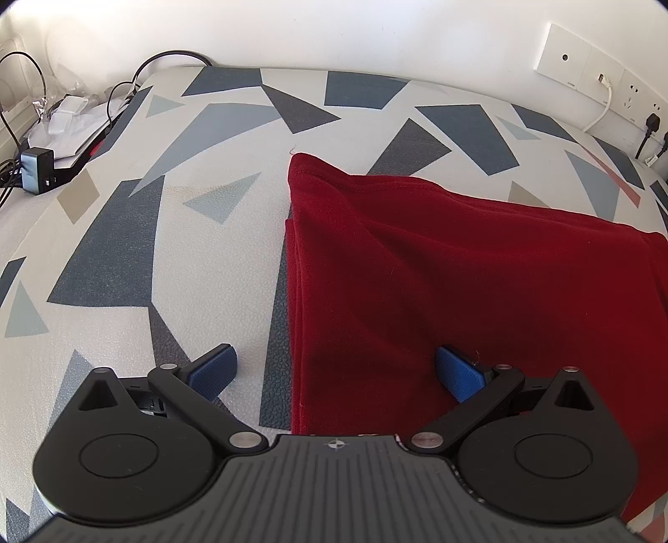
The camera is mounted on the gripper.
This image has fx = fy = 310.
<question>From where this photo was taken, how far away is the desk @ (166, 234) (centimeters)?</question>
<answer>It's 19.6 cm away.</answer>
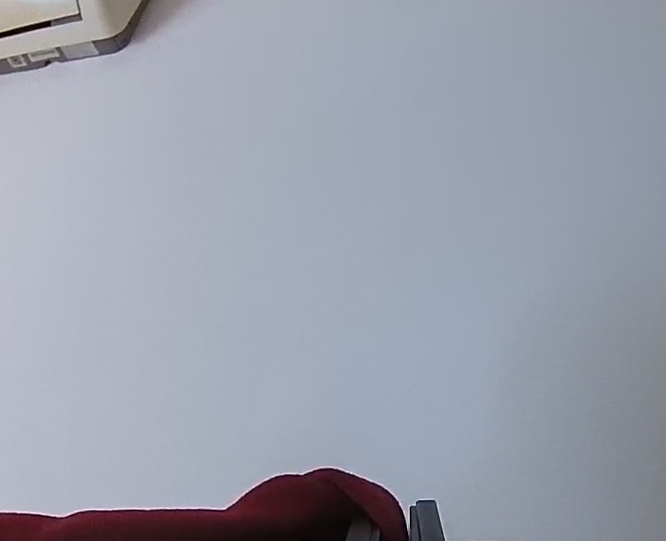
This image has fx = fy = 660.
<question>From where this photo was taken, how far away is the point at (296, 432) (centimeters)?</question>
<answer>It's 77.9 cm away.</answer>
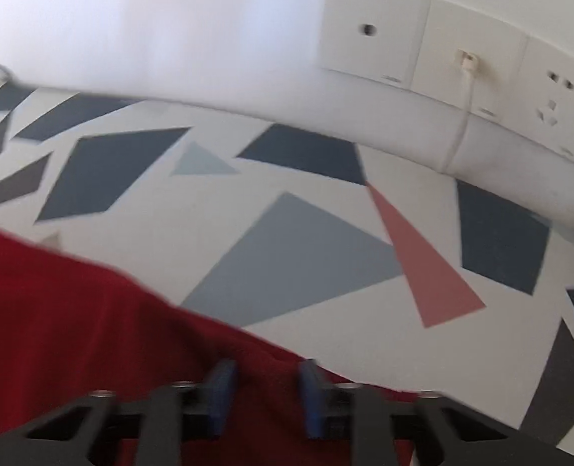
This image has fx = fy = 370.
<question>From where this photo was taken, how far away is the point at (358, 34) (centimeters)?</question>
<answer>It's 27.3 cm away.</answer>
